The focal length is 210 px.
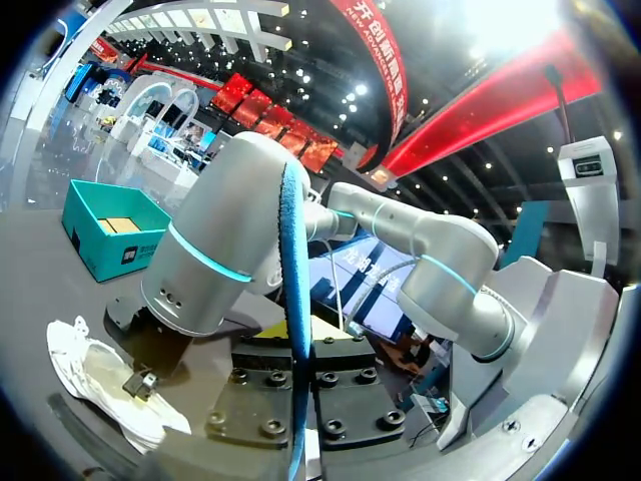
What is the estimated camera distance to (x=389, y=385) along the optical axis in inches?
83.86

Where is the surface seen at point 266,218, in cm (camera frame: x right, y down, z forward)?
(-3.6, -1.6, 16.1)

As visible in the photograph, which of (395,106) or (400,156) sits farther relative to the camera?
(400,156)

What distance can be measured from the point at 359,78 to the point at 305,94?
2.324 meters

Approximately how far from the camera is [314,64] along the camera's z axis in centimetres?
424.5

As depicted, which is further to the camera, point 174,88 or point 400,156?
point 400,156

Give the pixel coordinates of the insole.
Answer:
(292, 252)

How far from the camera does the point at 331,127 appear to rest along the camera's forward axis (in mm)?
6845

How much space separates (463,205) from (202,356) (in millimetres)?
8370

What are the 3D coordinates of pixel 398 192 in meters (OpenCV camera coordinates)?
(3.252, -1.785, 7.527)

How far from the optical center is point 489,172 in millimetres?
4148

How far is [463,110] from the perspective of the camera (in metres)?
2.681

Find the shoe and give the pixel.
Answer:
(101, 376)

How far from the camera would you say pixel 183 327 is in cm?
14.8

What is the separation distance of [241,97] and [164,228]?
7.522 m

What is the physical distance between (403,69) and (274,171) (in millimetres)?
4604

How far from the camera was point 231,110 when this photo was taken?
605.9 cm

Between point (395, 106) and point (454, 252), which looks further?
point (395, 106)

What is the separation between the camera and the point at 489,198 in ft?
16.155
